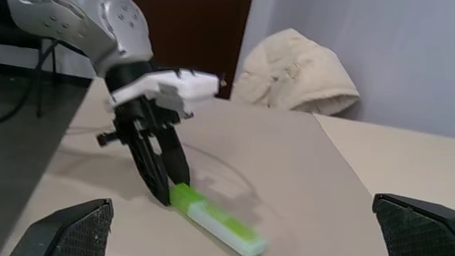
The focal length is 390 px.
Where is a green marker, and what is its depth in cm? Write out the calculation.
Location: (241, 237)
Edges: (208, 232), (223, 212)
Apparent span = sqrt((223 - 208)**2 + (232 - 212)**2) = 25 px
Physical span ~ 2.3 cm
Depth = focal length * physical span / apparent span = 390 * 2.3 / 25 = 35.9 cm
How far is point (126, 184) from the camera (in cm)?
40.2
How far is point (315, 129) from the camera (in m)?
0.67
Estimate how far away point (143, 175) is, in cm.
37.5
